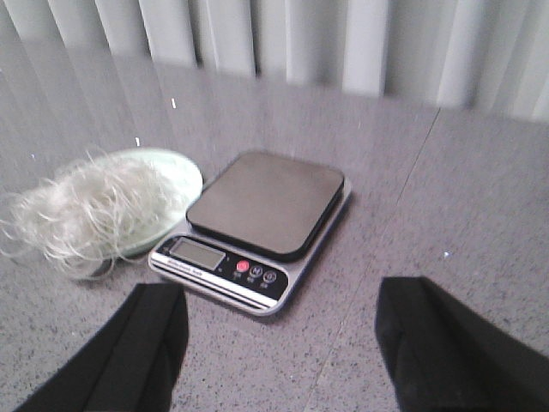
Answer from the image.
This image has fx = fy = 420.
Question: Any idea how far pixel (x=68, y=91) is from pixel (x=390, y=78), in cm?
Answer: The vector from pixel (x=68, y=91) to pixel (x=390, y=78) has a length of 56.0cm.

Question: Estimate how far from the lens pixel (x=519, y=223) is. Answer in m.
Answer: Pixel (x=519, y=223) lies at roughly 0.450m from the camera.

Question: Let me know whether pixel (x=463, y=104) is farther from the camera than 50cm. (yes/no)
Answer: yes

